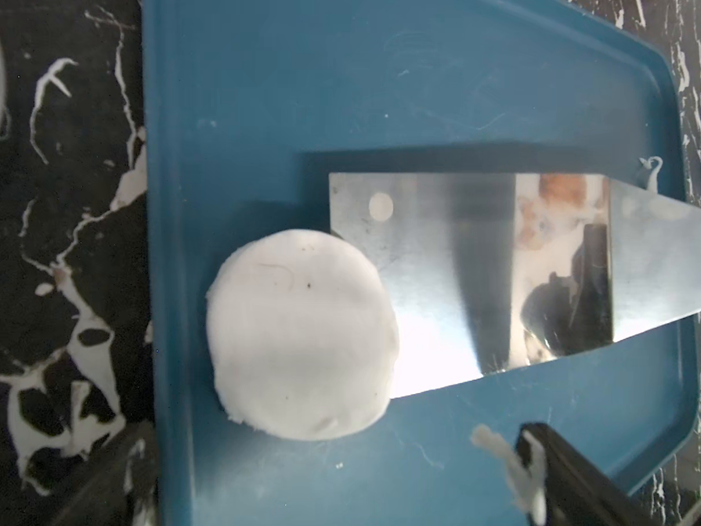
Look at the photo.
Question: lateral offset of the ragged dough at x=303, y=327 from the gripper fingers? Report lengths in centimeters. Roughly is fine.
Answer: left: 1 centimeter

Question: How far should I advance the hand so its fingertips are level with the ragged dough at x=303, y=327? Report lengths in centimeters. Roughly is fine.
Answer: about 2 centimeters

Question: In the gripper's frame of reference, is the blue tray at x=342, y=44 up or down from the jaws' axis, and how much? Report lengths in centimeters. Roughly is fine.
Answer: up: 8 centimeters

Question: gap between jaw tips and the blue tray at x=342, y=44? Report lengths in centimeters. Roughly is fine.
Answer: about 12 centimeters

